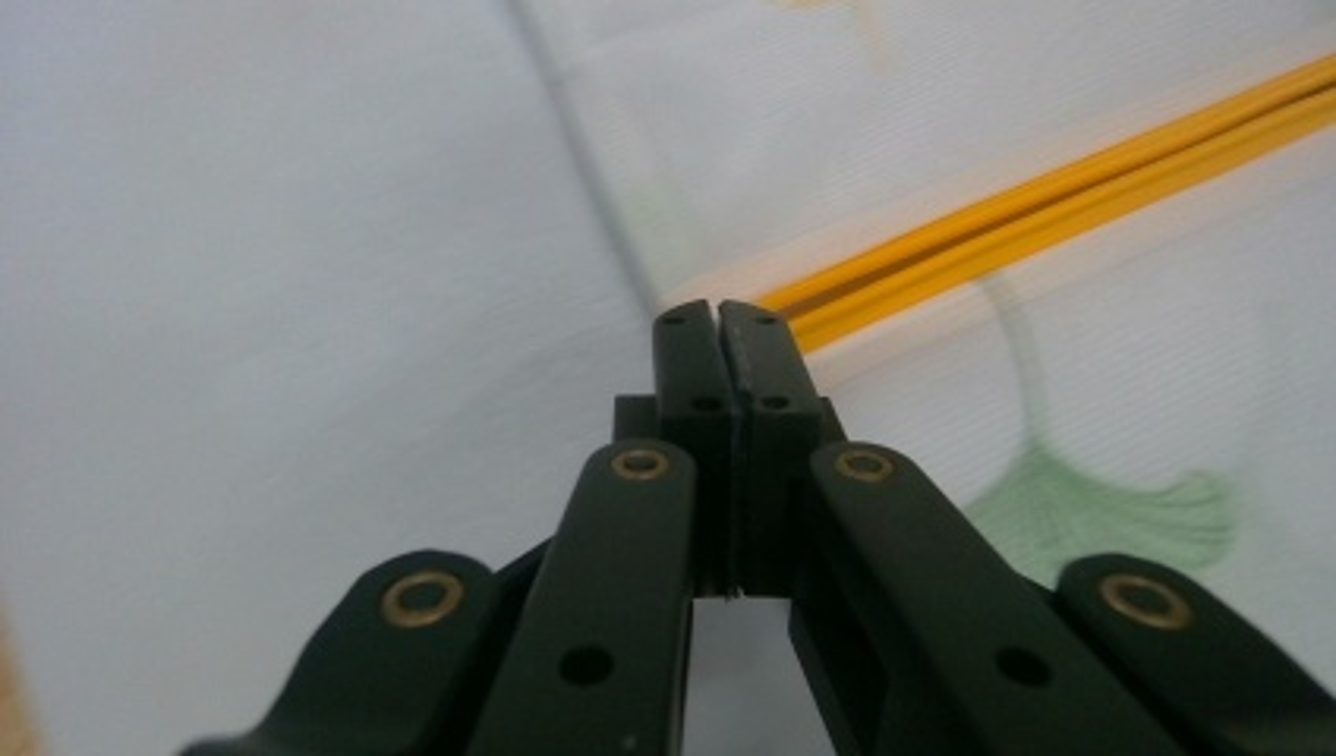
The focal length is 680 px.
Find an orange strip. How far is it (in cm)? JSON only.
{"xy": [1044, 196], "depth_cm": 14.5}
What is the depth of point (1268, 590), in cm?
13.0
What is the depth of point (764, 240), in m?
0.144
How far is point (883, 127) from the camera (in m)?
0.149
